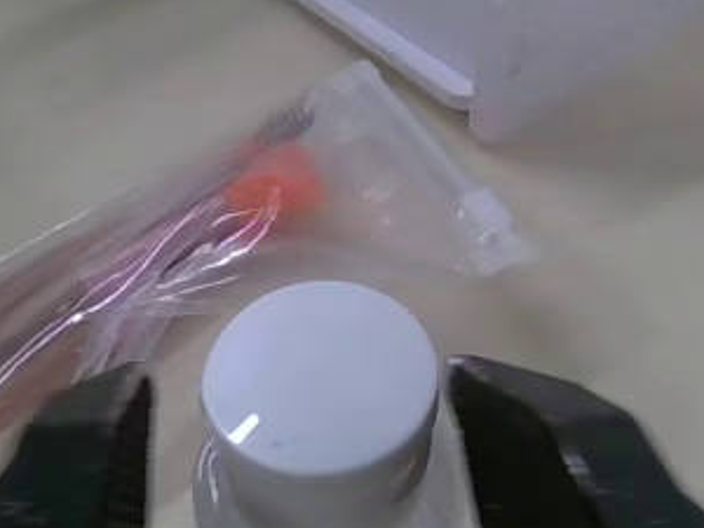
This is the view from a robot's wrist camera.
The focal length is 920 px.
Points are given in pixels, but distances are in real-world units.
The direct distance between the spot at <616, 88> and the spot at <634, 512> works out to 24 cm.
Of the spot at <493, 90> and the blue-label bottle at <320, 526>, the one with the larger depth is the spot at <493, 90>.
Between the spot at <132, 294> and the spot at <547, 482>, the one that lies farther from the camera is the spot at <132, 294>.
Seen from the camera, the spot at <616, 88> lies at a depth of 29 cm.
Measured from the camera, the farther of the spot at <475, 296> and the spot at <125, 34> is the spot at <125, 34>.
The spot at <634, 512> lies at roughly 7 cm from the camera.
